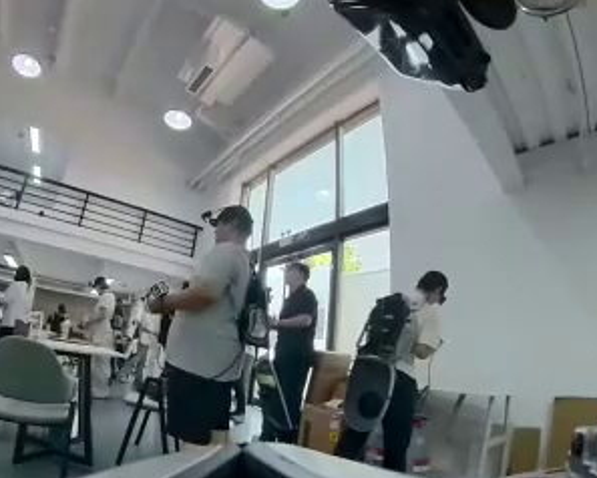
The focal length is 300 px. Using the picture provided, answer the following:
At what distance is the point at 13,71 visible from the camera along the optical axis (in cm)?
446.2

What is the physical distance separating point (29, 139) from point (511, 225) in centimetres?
900.6

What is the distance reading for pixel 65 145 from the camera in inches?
225.93

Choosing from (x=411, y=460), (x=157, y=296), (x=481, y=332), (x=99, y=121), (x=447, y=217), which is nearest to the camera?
(x=157, y=296)

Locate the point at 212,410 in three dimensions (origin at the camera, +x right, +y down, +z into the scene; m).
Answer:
(-0.391, 0.805, 1.236)

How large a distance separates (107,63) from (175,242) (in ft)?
13.660

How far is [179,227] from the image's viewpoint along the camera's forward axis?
6840 mm

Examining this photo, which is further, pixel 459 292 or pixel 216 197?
pixel 216 197

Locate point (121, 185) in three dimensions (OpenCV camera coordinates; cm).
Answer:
(-385.9, -131.8, 612.8)

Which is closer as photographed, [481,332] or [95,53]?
[481,332]

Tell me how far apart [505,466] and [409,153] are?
10.534 ft

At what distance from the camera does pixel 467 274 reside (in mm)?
2693

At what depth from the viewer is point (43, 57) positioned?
4616 millimetres

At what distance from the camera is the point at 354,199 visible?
14.765 ft

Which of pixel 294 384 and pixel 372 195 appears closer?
pixel 294 384

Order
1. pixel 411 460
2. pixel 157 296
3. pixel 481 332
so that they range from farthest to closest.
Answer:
pixel 481 332 > pixel 411 460 > pixel 157 296

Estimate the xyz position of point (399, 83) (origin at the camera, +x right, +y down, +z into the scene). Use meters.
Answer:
(1.355, -2.077, 3.964)

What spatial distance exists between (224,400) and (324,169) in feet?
14.614

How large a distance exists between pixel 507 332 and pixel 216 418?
94.39 inches

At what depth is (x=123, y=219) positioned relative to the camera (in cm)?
583.6

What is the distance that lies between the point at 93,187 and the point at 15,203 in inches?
65.52

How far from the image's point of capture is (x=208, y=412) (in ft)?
4.013

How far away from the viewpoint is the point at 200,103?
243.51 inches
